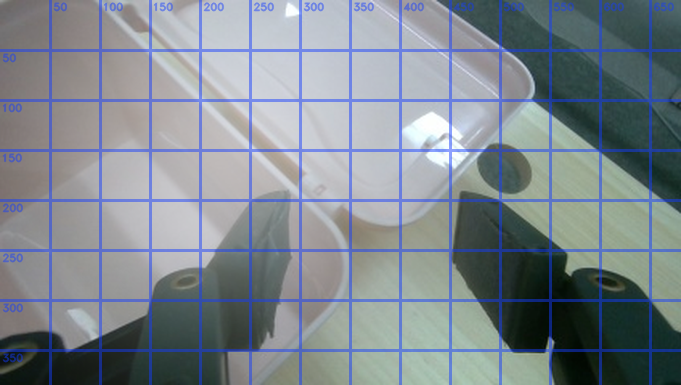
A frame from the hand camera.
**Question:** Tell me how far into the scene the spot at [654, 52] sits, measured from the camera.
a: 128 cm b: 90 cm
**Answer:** a

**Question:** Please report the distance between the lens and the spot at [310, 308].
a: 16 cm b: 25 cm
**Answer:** b

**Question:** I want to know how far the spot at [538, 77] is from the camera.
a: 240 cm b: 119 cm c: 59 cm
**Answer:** b

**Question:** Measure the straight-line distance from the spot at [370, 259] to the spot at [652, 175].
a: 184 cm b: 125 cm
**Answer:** b

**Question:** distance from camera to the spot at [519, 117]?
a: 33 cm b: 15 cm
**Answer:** a

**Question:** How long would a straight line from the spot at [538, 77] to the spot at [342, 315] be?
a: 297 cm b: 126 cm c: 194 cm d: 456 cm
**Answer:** b

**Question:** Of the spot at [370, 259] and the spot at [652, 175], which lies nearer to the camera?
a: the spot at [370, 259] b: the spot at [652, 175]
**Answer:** a

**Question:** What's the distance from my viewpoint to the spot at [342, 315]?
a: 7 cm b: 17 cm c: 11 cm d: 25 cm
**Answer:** d

